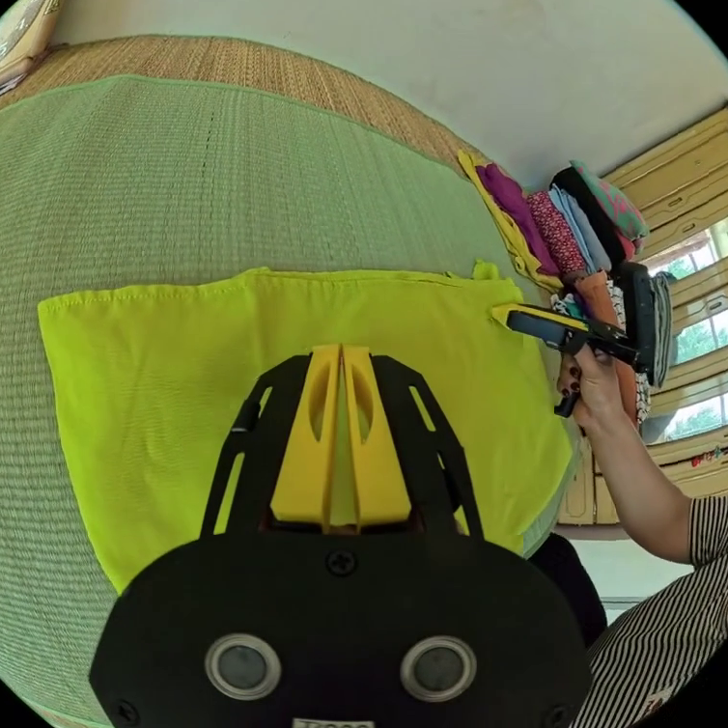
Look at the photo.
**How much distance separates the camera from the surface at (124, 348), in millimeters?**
It's roughly 118 mm from the lens.

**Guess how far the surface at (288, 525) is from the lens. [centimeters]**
6.1 cm or so.

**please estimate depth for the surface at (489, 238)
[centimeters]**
The surface at (489, 238) sits about 49.8 cm away.

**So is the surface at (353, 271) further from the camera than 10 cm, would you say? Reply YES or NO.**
YES

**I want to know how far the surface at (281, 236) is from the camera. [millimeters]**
I'd say 226 mm.

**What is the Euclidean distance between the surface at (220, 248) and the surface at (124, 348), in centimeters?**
About 11.5 cm, straight-line.

